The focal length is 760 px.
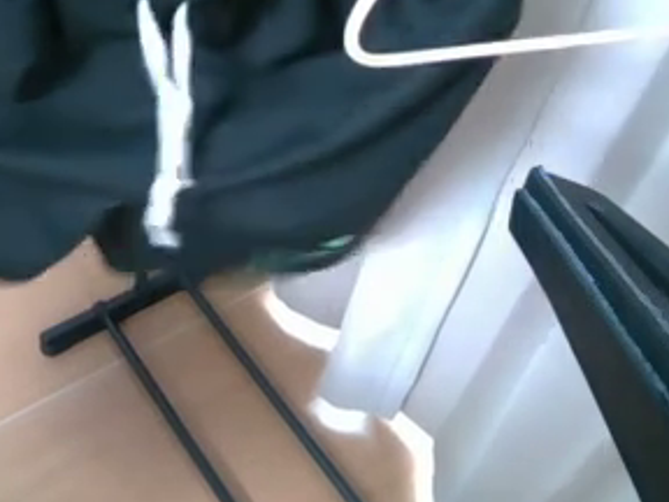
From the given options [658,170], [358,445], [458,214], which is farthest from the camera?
[358,445]

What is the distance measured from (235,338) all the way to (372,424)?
0.28 m

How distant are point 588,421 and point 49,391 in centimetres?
83.1

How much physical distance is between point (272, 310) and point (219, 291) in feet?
0.35

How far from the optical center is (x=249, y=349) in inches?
53.69

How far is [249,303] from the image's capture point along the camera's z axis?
56.20 inches

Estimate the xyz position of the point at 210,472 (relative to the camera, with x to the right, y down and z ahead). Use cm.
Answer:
(-20.2, 35.8, 119.3)

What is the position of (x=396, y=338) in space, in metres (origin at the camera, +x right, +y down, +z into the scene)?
(0.085, 0.128, 1.138)

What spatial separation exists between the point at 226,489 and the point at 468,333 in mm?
456

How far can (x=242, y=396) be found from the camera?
4.262ft

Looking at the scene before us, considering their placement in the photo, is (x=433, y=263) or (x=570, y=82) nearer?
(x=570, y=82)

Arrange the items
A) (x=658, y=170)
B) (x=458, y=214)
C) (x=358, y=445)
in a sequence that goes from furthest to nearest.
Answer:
(x=358, y=445)
(x=458, y=214)
(x=658, y=170)

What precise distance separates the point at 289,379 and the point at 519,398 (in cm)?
46.2

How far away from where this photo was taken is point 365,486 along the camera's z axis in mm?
1246

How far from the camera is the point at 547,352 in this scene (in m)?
0.92

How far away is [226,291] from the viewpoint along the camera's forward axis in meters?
1.43

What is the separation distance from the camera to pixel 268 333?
139.5 cm

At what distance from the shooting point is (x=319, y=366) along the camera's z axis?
138.0cm

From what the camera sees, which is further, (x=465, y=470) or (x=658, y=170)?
(x=465, y=470)

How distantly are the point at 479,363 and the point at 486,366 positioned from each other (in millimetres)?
23

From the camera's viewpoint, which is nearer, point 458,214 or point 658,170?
point 658,170

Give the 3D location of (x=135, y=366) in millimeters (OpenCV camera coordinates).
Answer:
(-350, 204, 1281)

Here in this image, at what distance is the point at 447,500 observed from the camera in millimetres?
1236
